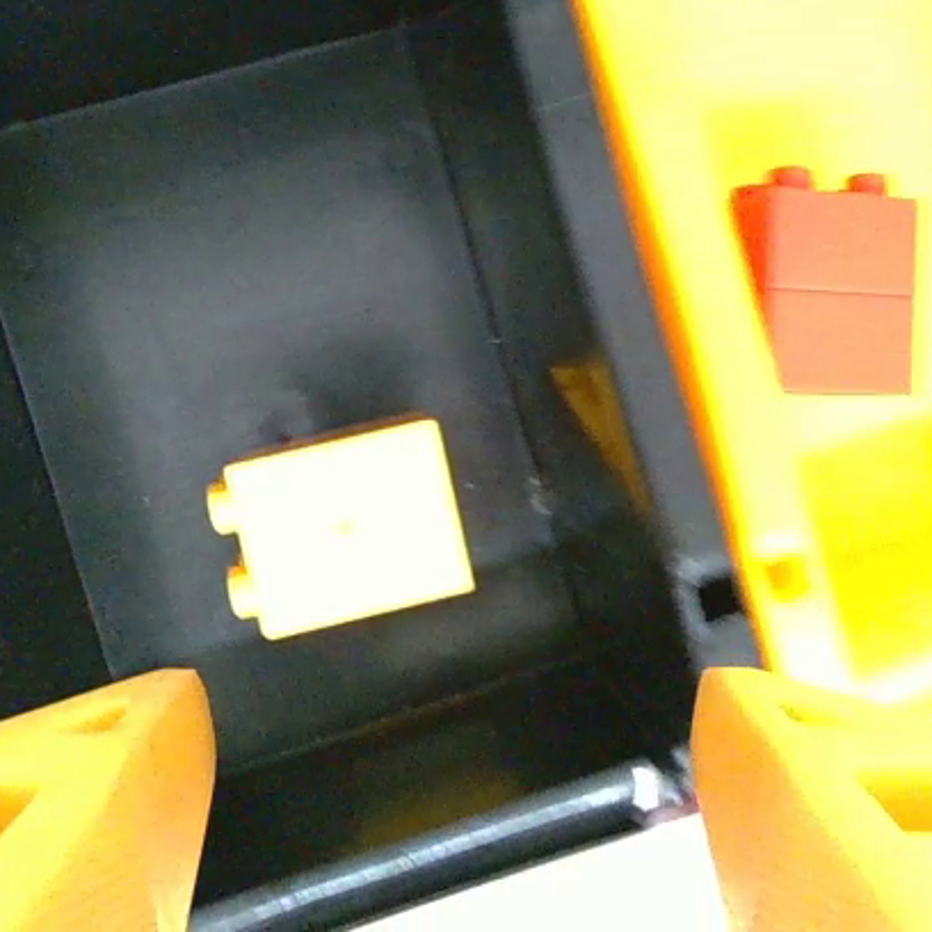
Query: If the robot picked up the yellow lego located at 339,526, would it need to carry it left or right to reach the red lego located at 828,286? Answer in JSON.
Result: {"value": "right"}
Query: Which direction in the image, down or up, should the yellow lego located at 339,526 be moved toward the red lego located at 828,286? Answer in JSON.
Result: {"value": "up"}
